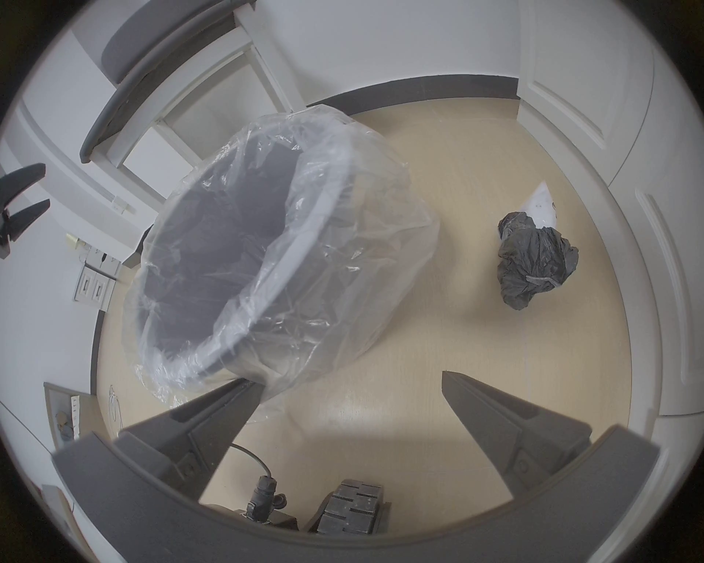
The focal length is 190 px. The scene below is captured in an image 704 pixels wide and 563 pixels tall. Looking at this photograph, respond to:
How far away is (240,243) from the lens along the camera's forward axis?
0.206 m

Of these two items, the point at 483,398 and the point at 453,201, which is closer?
the point at 483,398

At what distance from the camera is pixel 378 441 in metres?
0.221

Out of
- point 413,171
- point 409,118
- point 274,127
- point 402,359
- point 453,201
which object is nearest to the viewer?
point 274,127

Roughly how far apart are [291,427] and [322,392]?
8.9 cm

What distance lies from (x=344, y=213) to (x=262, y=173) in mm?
142

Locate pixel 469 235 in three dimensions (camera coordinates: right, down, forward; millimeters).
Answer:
(204, -81, 293)

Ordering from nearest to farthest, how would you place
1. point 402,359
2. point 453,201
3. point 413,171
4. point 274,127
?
point 274,127, point 402,359, point 453,201, point 413,171

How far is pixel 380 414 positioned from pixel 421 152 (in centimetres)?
55.5

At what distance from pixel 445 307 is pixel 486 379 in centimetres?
12.1

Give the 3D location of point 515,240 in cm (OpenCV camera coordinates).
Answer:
(20.4, -5.2, 18.9)

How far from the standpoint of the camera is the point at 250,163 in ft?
0.501

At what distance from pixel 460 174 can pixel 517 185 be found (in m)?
0.128

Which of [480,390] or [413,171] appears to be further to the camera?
[413,171]

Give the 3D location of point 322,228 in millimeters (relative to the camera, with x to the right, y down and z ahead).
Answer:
(-12, -21, 71)

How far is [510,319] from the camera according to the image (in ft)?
0.747

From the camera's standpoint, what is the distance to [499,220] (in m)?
0.284

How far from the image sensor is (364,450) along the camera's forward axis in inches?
8.68

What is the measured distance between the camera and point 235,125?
58.2cm

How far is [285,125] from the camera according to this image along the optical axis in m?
0.123

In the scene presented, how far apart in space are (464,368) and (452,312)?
0.083 metres

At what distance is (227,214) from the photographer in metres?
0.183

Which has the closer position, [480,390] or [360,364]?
[480,390]
